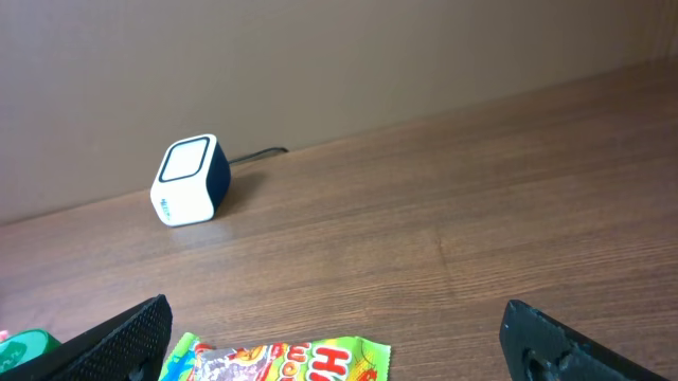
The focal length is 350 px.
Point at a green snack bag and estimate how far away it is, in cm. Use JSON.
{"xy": [346, 359], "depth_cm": 23.6}
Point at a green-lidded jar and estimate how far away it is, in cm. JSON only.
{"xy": [32, 343], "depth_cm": 24.0}
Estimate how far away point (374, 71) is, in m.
0.551
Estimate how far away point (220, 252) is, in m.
0.419
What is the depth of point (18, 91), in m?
0.564
